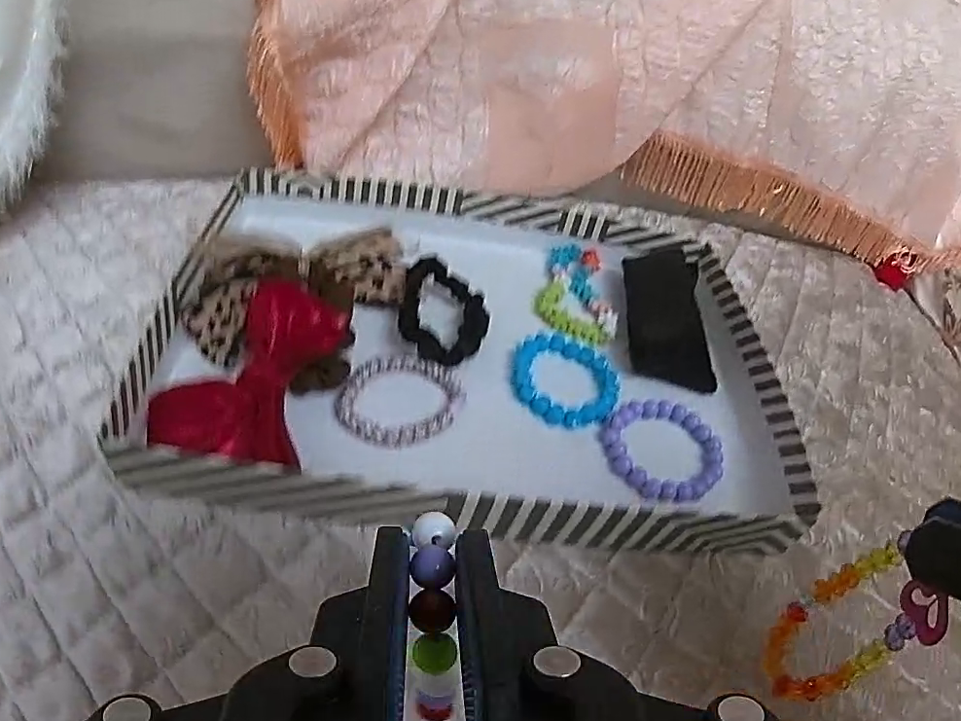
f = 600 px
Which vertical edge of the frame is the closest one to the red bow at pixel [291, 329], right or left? left
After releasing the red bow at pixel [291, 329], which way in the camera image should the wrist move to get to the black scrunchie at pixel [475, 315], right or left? right
